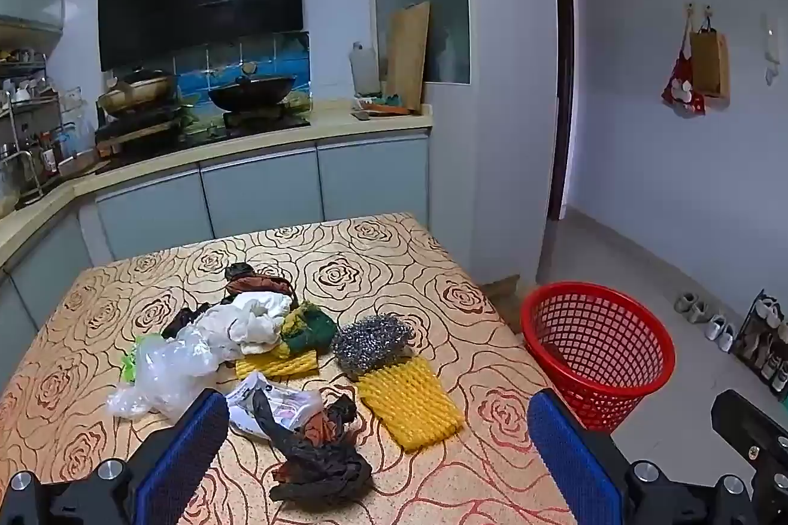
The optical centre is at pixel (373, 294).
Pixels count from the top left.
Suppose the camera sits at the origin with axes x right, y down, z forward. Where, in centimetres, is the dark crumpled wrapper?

(-3.0, 10.0, 19.8)

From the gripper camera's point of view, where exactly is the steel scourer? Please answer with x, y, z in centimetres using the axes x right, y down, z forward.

(-0.1, 4.3, 32.1)

